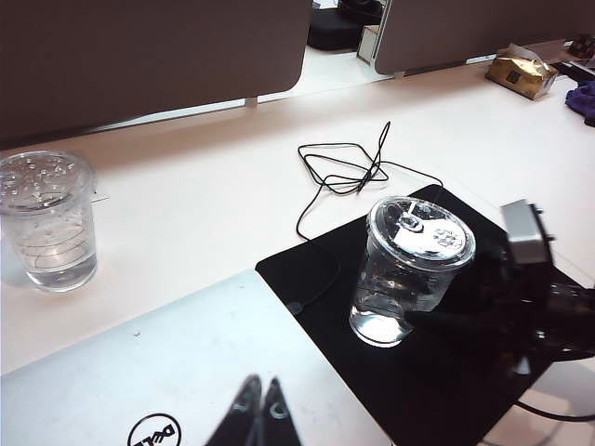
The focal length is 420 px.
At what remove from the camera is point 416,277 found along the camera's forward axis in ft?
1.157

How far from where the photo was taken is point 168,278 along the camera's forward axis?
476 millimetres

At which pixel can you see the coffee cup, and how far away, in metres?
(410, 270), 0.348 metres

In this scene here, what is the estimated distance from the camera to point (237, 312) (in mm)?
434

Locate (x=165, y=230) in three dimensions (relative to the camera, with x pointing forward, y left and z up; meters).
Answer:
(0.527, 0.175, -0.008)

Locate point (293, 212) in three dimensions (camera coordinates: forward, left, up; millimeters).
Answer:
(591, 17, 17)

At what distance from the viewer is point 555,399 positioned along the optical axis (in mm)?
439

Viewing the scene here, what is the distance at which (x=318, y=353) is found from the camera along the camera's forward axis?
0.416 metres

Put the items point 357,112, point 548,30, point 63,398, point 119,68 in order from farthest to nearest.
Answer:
point 548,30, point 357,112, point 119,68, point 63,398

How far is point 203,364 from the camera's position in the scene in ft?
1.272

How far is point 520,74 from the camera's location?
1.024 m

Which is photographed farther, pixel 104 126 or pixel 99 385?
pixel 104 126

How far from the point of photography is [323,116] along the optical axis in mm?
812

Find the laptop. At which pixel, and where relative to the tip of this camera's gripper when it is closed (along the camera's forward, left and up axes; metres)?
[138, 363], offset (0.284, 0.139, -0.087)

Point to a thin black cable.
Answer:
(345, 171)

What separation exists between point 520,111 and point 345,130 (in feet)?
1.515

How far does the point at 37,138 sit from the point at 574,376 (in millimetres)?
758

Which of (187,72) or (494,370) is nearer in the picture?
(494,370)

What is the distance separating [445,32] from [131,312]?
908mm

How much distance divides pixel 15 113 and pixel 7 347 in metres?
0.326
